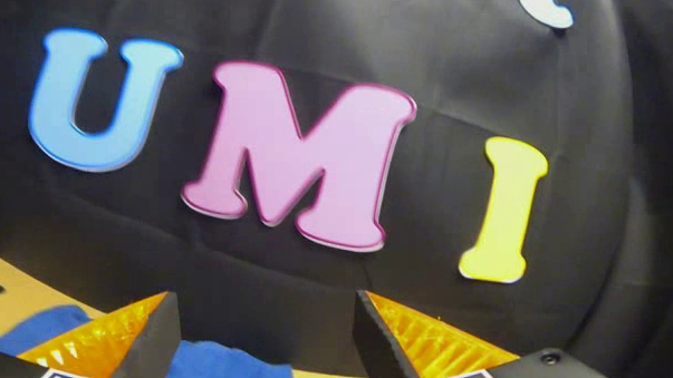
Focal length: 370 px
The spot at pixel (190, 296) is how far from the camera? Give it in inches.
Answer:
23.0 in or so.
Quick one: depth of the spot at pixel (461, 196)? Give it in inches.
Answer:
The spot at pixel (461, 196) sits about 24.0 in away.
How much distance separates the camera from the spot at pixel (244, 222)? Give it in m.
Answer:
It's roughly 0.584 m from the lens.
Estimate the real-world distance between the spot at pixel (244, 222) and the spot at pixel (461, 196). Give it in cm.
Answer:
Close to 37.7 cm.
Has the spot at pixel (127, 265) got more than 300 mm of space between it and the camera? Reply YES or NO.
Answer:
YES
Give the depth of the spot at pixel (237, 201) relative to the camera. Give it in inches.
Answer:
The depth is 22.7 in.
